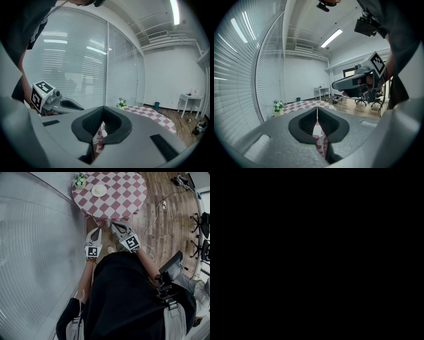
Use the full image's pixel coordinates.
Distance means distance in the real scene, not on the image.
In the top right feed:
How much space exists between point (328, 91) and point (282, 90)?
120.72 inches

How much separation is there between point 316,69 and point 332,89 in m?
1.917

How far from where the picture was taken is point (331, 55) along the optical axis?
3.389 m

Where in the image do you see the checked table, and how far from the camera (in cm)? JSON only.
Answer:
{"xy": [307, 105], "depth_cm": 70.8}

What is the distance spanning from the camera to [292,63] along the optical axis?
246.3 cm

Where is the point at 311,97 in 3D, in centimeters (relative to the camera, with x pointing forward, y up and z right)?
(306.9, -88.0, -45.7)

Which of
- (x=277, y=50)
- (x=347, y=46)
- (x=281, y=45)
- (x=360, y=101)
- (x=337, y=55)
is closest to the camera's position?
(x=277, y=50)

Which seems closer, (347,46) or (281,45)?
(281,45)

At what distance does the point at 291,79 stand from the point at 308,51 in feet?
5.867

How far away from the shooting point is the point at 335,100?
2395mm

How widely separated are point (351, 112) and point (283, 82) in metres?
2.838

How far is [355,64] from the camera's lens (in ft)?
7.978

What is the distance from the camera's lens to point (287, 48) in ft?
6.739

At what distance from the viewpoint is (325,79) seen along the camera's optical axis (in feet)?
12.434

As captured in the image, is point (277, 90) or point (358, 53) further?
point (358, 53)

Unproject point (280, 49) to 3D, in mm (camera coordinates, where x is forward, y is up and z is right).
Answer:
(1051, 1017, -1097)

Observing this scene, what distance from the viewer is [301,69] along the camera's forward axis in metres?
2.755
